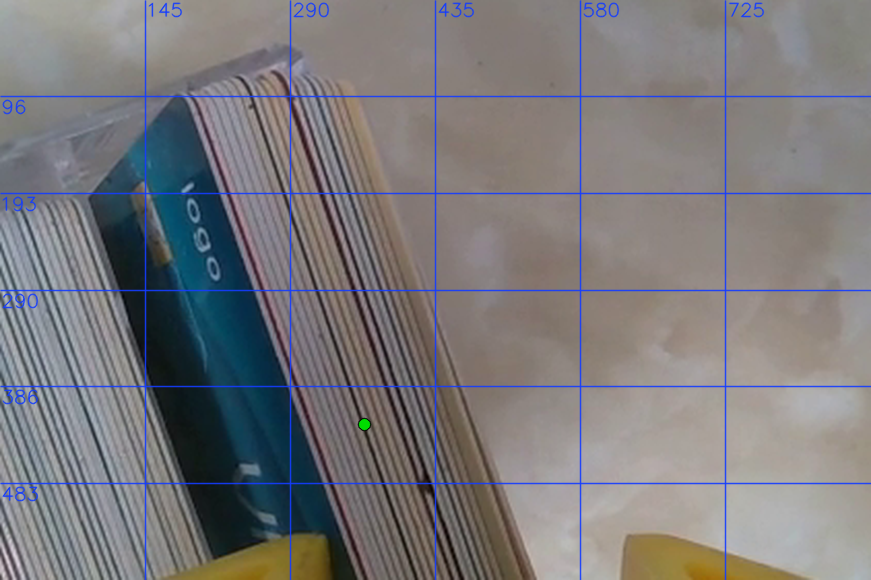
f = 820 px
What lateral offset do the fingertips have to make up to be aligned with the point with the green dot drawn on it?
1.2 cm left
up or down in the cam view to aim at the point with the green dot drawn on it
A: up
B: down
A
